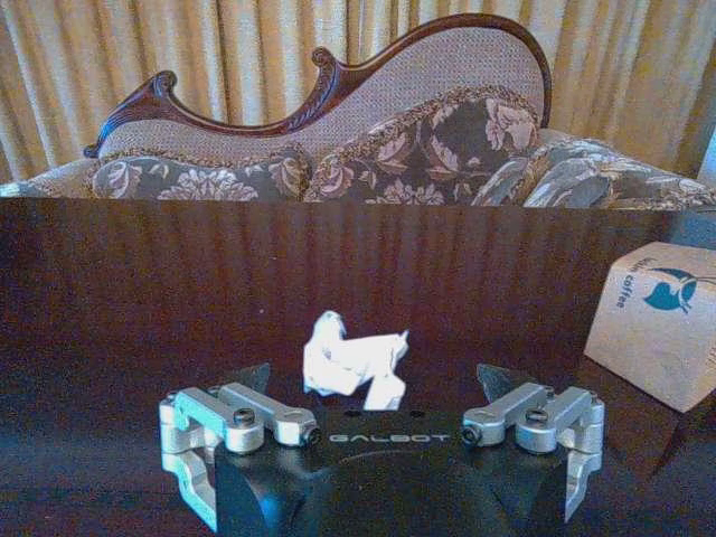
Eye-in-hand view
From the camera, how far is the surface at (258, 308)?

30.4 centimetres

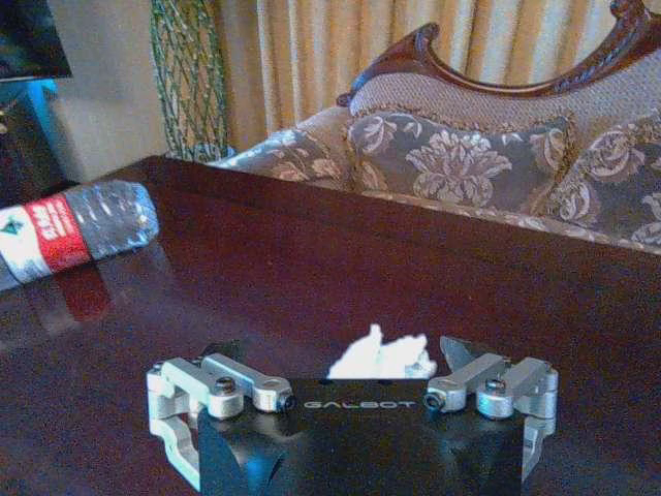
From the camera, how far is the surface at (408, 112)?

133.1 centimetres

